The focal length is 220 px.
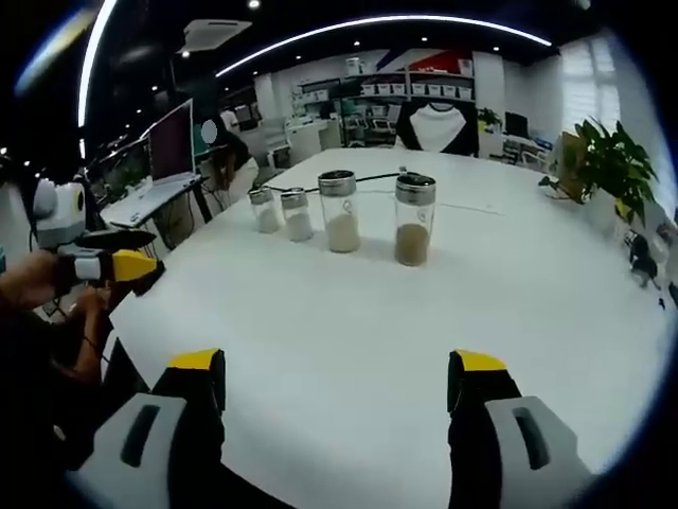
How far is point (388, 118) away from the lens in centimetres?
372.4

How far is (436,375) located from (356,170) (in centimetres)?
69.3

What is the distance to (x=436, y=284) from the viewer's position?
281 millimetres

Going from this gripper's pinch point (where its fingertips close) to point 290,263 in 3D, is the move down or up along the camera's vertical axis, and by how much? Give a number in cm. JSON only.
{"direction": "up", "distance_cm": 4.0}

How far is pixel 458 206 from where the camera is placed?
1.493ft

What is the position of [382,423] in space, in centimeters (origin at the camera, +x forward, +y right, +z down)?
(15.4, 4.2, 15.2)

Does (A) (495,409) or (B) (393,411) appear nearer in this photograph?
(A) (495,409)

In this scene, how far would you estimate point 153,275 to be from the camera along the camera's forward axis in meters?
0.355

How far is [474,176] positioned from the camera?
619mm

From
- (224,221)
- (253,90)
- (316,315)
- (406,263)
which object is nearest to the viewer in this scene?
(316,315)

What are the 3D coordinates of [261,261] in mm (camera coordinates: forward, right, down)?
(373, -131, 13)

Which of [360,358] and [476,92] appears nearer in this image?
[360,358]

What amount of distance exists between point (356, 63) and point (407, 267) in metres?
5.280

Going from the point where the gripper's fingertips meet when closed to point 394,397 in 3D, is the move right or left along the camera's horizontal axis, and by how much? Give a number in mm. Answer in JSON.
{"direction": "right", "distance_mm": 44}

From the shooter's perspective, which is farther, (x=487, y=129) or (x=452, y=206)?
(x=487, y=129)

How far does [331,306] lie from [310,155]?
3441 mm

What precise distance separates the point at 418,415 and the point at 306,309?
0.185 metres

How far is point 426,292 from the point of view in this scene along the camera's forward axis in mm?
274

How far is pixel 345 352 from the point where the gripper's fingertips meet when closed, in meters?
0.107

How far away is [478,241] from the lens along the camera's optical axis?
0.344 m

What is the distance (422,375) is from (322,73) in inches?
228.33

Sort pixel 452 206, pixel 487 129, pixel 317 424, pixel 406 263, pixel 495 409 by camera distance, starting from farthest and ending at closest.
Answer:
pixel 487 129, pixel 452 206, pixel 406 263, pixel 317 424, pixel 495 409

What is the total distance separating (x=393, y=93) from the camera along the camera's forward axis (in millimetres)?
3711

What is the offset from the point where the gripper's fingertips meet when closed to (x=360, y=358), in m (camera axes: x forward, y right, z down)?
(0.086, 0.014, 0.054)

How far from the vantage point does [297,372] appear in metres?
0.208

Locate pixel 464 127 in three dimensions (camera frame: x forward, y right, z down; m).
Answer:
(0.831, 0.628, -0.618)

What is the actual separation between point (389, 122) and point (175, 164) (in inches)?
157.73
